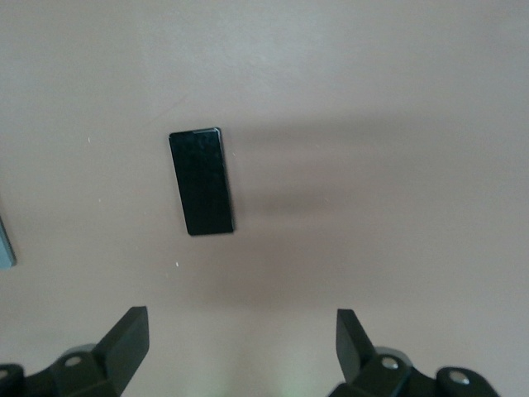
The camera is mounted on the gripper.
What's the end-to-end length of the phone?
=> 15.6 centimeters
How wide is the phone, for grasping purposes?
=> 7.4 centimeters
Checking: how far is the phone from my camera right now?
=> 46.4 centimeters
